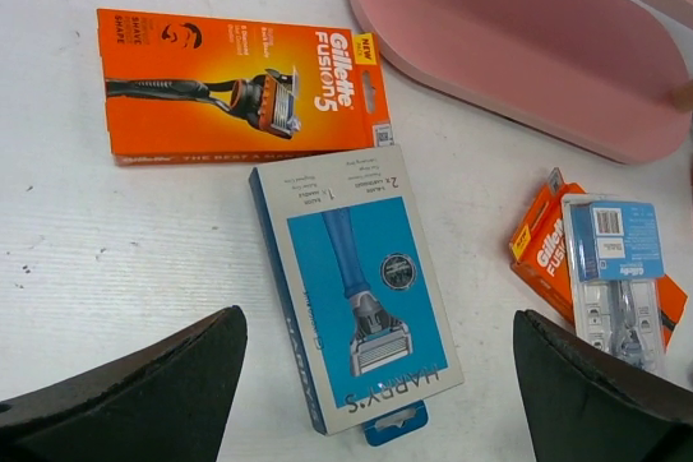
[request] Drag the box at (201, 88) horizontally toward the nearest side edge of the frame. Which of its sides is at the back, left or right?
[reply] Right
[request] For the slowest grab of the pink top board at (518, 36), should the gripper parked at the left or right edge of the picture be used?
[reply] Left
